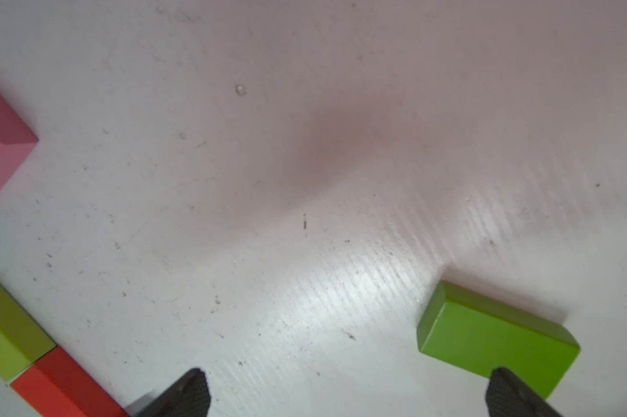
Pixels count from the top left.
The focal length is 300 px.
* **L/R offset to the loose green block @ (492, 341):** Right 6 cm.
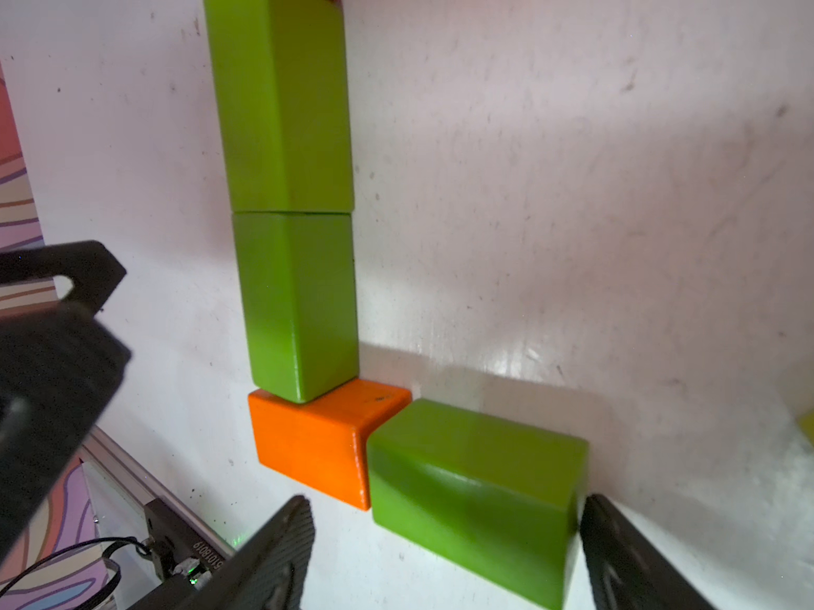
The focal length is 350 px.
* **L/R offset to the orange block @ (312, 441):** Left 5 cm.
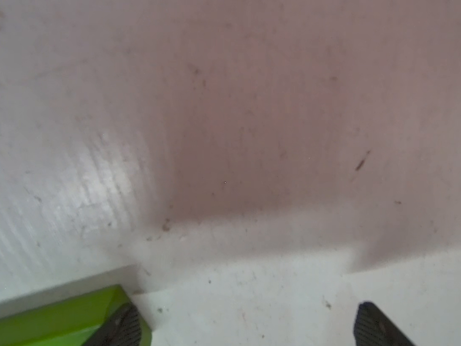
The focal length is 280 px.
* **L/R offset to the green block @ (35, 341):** Left 7 cm.
